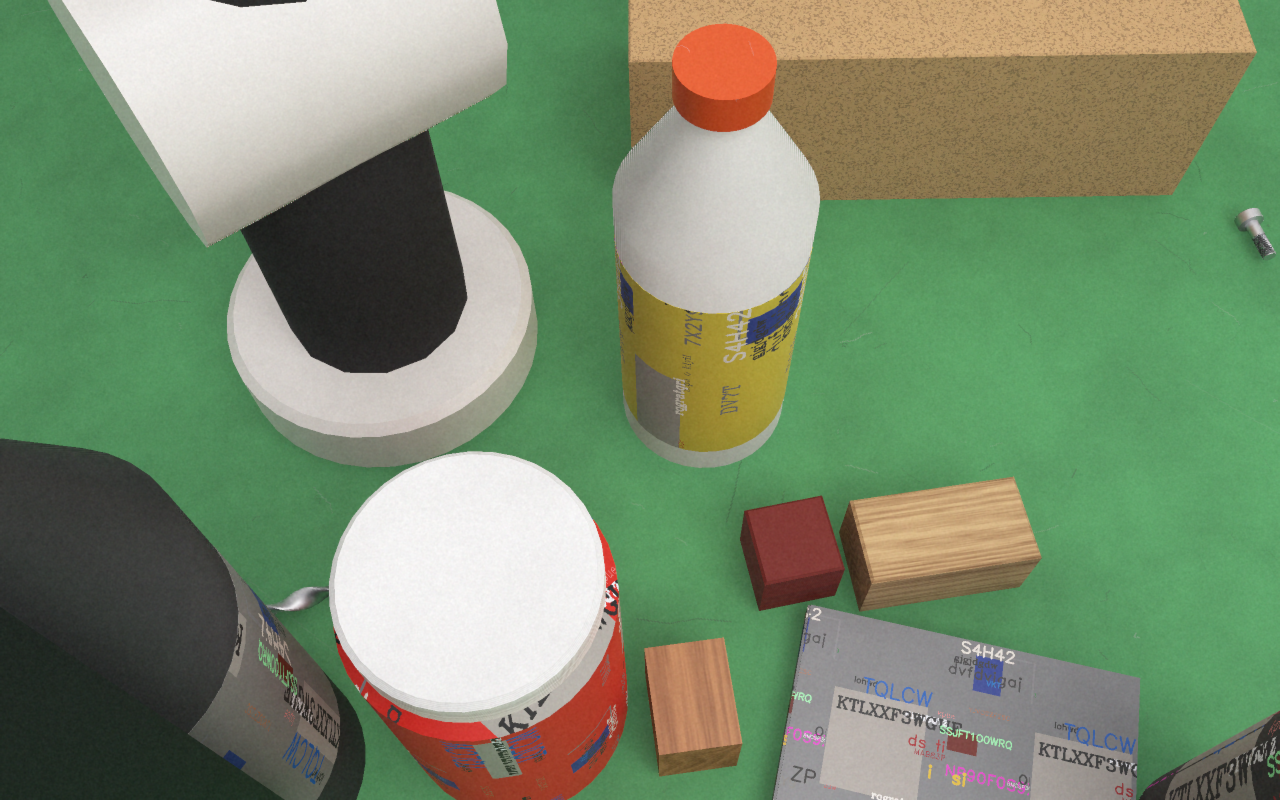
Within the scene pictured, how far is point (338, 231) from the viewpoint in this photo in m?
0.393

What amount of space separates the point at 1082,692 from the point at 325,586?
28.9 cm

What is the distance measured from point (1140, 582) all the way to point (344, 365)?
327 millimetres

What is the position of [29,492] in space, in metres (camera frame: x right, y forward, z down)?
(-0.124, 0.237, 0.019)

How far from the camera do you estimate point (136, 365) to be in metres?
0.517

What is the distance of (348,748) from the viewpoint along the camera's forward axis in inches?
16.07

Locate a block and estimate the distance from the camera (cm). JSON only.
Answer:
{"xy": [791, 553], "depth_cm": 43.7}

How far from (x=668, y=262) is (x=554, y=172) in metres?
0.214

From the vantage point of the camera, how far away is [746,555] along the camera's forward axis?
0.462 metres

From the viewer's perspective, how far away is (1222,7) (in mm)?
487

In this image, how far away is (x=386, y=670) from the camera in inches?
12.12

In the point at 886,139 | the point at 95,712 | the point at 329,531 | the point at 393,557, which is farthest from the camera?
the point at 886,139

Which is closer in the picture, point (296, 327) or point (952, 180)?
point (296, 327)

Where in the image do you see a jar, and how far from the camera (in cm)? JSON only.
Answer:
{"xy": [485, 626], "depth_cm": 31.3}

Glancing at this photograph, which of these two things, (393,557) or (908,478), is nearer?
(393,557)

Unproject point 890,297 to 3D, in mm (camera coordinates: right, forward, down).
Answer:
(113, 529, -46)

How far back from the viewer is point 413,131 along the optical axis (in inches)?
14.42

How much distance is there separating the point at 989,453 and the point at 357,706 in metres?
0.274

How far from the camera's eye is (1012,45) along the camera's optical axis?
0.478 m
